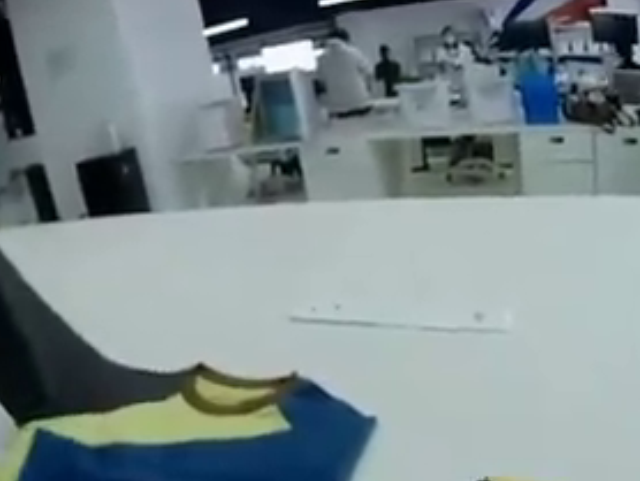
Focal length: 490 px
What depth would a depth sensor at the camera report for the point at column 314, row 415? 45 cm
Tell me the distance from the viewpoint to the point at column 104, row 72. 281 cm
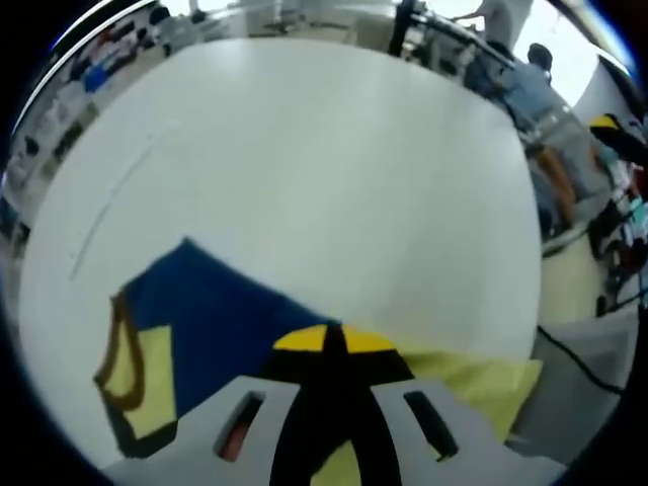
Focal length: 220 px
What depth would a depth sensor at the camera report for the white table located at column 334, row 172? 20 cm
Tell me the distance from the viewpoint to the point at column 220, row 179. 19 cm
